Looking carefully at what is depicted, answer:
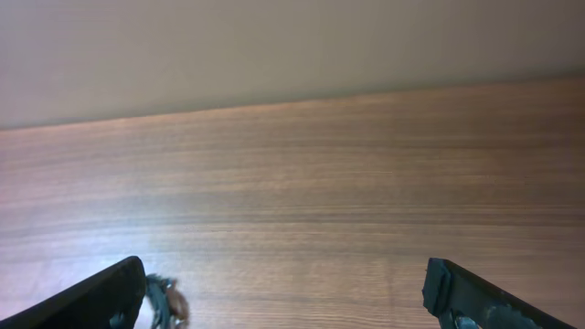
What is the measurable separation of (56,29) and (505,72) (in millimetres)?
714

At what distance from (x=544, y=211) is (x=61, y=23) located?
709 mm

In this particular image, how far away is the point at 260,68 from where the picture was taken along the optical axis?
0.50 metres

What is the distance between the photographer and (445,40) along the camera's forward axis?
0.45 metres

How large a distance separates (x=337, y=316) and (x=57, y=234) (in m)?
0.43

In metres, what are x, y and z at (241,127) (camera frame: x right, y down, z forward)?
(-0.083, -0.064, 0.520)

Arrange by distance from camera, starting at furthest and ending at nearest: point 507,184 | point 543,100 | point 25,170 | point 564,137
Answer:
point 25,170
point 543,100
point 564,137
point 507,184

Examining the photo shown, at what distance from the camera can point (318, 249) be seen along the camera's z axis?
1.248ft

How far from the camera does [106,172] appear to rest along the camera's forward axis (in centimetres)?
51.0

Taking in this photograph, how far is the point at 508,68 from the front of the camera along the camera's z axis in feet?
1.58

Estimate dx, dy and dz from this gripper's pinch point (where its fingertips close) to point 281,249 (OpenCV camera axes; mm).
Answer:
(-9, 77, 292)

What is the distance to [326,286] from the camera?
35.4cm

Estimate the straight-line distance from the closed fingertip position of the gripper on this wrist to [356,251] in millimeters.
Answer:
299

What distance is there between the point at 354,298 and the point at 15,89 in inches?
26.81

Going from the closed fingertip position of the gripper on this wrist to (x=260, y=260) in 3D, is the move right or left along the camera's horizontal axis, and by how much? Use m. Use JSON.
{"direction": "left", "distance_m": 0.037}

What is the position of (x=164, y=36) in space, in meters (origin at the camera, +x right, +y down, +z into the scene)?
(-0.190, -0.195, 0.450)

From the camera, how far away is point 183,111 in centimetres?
58.0

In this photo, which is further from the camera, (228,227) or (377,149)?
(377,149)

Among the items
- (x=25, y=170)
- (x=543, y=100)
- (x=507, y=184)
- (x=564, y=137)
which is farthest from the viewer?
(x=25, y=170)

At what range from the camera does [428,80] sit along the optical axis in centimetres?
50.8

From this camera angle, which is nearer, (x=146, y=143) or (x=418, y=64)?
(x=418, y=64)

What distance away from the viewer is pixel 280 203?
425 mm

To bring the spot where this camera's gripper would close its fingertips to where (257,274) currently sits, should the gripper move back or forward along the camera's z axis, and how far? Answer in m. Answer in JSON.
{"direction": "forward", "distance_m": 0.279}

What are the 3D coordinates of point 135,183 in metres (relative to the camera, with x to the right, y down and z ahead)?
(-0.253, 0.032, 0.486)

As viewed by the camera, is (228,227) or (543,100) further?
(543,100)

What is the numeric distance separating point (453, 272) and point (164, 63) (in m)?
0.52

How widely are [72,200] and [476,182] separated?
62.0 cm
